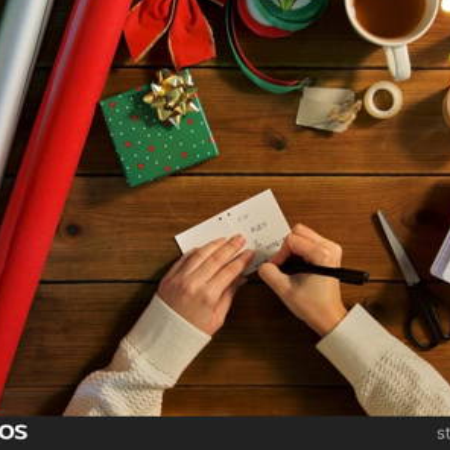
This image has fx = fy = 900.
Tip to tip, the scissors measures about 15 cm.
Measured in 3D, the distance from the white knit sweater sleeve seen at (x=386, y=370) to the scissors seen at (x=421, y=301) is 8 cm.
The estimated depth of the green polka dot gift box from the camera is 92 cm.
The distance of the white paper tag seen at (x=245, y=224) from the green polka dot gift box seen at (x=155, y=137) is about 13 cm.
The longest visible dimension of the white paper tag seen at (x=245, y=224) is 12 cm.
The span of the white paper tag seen at (x=245, y=224) from edge to edge is 7 cm.
